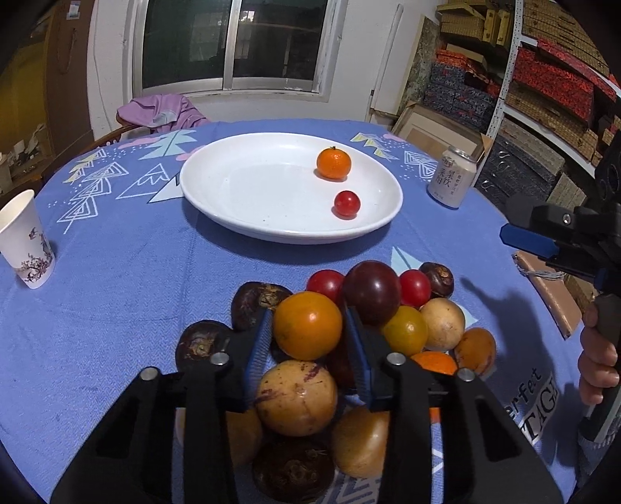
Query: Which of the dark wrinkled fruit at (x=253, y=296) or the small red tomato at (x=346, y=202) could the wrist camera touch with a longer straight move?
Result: the small red tomato
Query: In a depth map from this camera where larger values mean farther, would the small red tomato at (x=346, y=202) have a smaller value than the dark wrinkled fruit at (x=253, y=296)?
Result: no
